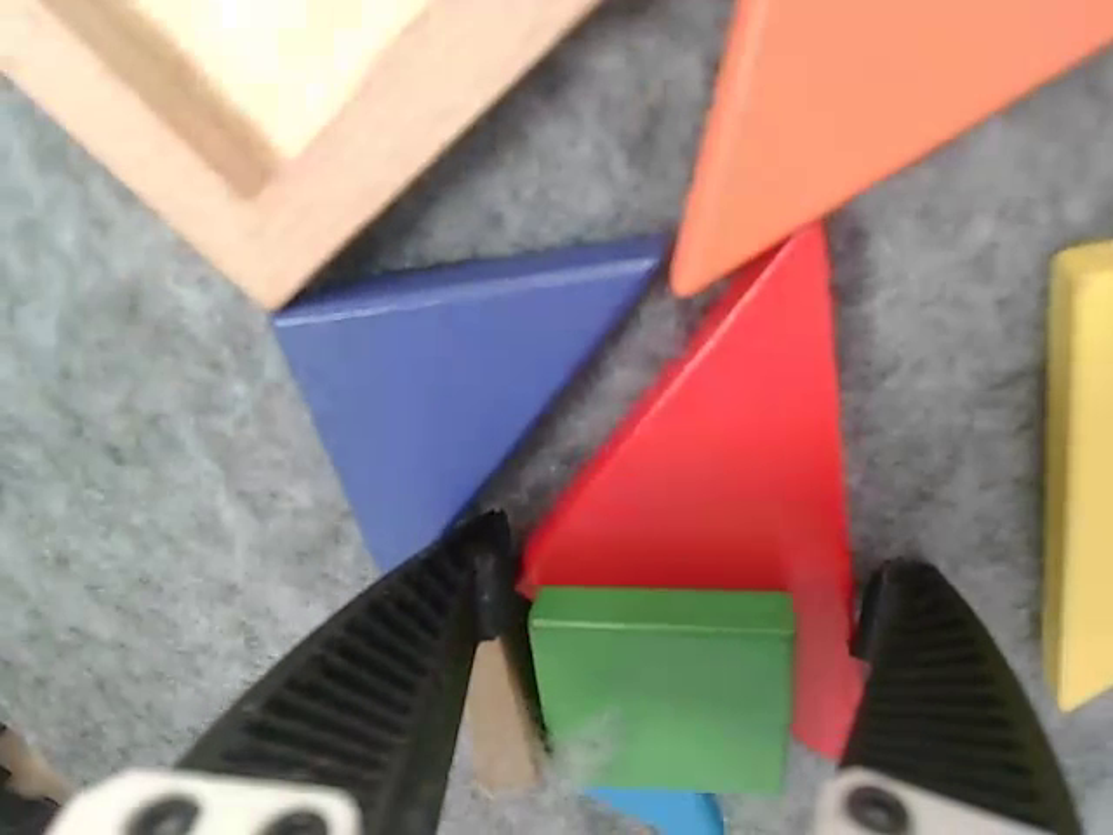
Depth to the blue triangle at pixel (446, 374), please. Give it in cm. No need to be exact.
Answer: roughly 10 centimetres
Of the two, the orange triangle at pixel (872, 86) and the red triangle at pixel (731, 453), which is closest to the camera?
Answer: the orange triangle
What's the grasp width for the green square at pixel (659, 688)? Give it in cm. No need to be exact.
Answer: roughly 4 centimetres
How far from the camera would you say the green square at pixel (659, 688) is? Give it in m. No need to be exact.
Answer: roughly 0.12 metres
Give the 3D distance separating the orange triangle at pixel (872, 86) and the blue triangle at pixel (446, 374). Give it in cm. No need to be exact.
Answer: roughly 6 centimetres
